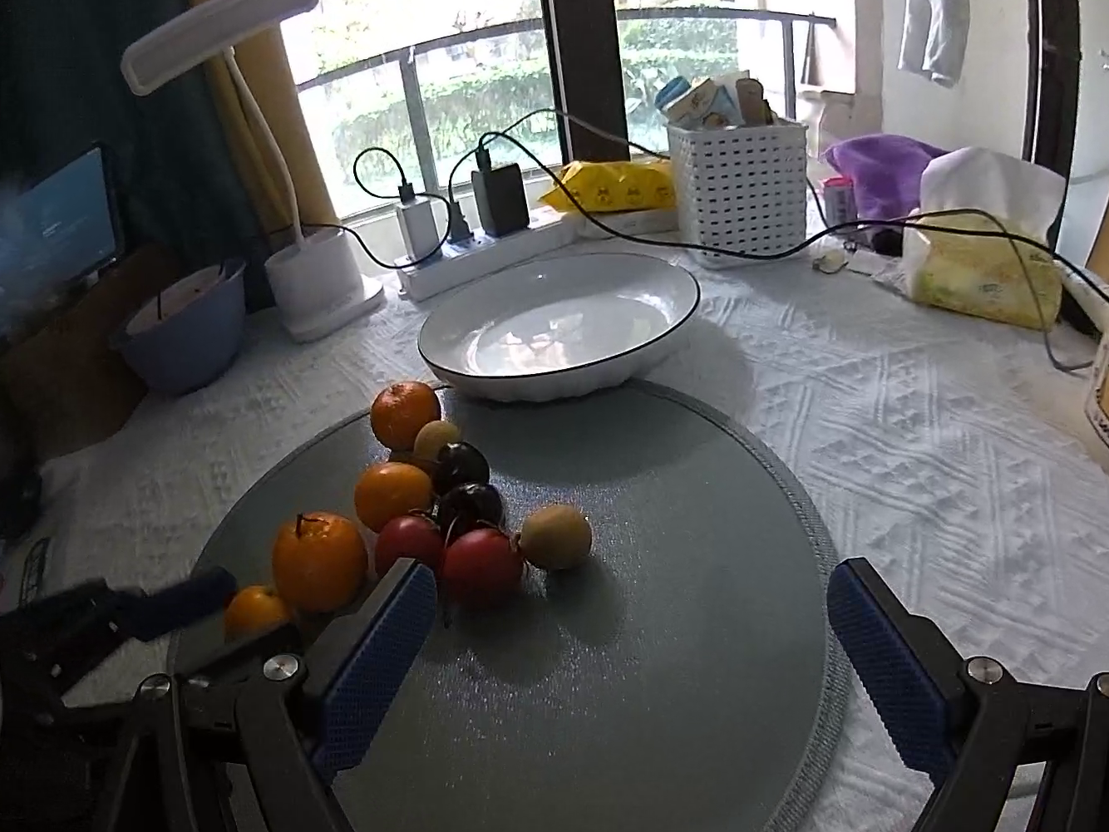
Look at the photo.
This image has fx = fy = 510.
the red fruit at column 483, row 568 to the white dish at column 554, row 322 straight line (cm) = 21.0
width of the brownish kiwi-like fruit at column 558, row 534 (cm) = 2.8
